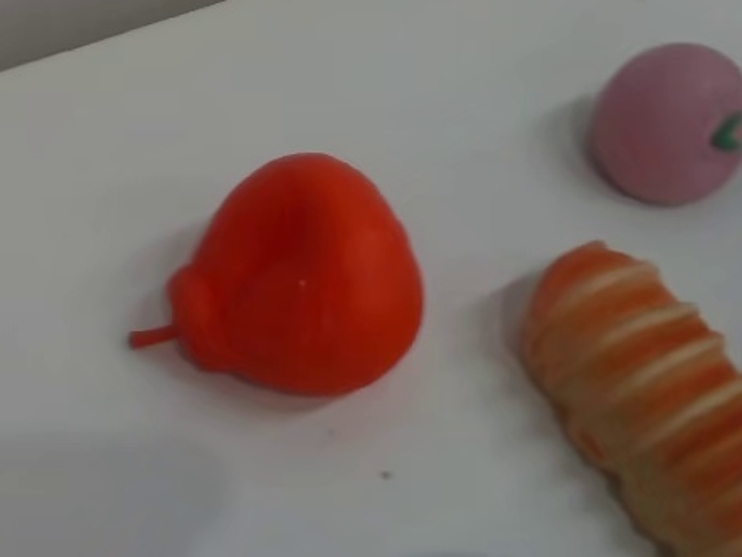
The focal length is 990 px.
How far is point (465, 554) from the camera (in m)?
0.339
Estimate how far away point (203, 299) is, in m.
0.340
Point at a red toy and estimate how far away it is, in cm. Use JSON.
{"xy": [301, 296], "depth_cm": 31.5}
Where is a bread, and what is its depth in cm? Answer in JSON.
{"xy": [666, 418], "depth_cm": 32.9}
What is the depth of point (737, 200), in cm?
43.7
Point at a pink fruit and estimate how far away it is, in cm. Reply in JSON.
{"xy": [671, 122], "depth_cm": 39.8}
